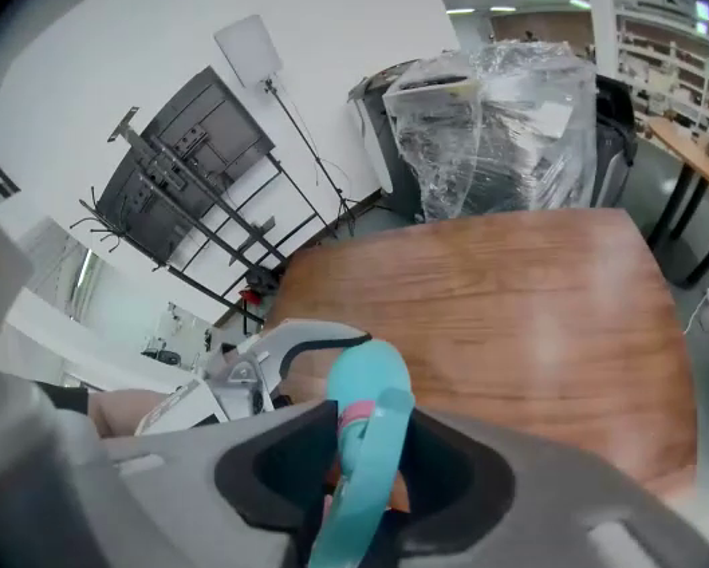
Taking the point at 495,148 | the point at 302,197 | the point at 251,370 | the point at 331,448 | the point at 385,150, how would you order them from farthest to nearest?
the point at 302,197, the point at 385,150, the point at 495,148, the point at 251,370, the point at 331,448

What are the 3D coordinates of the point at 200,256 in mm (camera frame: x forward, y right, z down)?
(1416, -1226, -234)

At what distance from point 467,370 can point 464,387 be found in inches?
1.10

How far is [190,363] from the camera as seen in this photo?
2170mm

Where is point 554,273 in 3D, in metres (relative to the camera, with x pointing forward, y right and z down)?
(0.274, 0.361, -0.025)

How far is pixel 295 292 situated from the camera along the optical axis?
583 millimetres

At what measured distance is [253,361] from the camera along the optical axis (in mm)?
141

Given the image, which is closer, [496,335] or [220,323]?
[496,335]

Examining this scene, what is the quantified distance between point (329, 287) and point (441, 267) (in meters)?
0.280

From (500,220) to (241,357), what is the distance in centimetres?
52.6

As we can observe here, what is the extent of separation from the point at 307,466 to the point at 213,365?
0.116 meters

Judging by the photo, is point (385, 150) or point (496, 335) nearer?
point (496, 335)

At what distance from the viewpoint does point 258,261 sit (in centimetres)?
161.8

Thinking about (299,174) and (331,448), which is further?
(299,174)

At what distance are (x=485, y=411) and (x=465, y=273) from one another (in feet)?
0.817

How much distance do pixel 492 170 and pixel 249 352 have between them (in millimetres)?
662

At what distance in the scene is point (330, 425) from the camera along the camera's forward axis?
9.0cm

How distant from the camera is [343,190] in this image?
5.209ft

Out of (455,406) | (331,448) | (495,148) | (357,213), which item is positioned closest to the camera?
(331,448)

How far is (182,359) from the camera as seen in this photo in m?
2.347

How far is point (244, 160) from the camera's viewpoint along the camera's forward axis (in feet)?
3.479

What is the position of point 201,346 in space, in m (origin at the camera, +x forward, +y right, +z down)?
(2.204, -1.970, 0.762)

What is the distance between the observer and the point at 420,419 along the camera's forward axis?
0.076 metres
